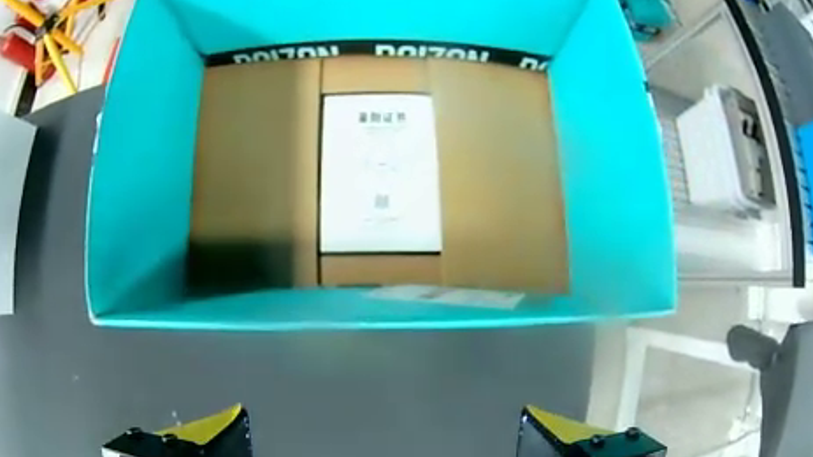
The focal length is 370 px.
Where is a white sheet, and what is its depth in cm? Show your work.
Position in the image: (381, 173)
Endpoints: (320, 174), (438, 174)
Size in the image = 438 - 320 = 118 px
True size ≈ 11.4 cm
Distance = focal length × true size / size in the image = 370 × 11.4 / 118 = 35.7 cm
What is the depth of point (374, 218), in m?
0.348
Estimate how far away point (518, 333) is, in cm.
35.2
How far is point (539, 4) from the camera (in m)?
0.243
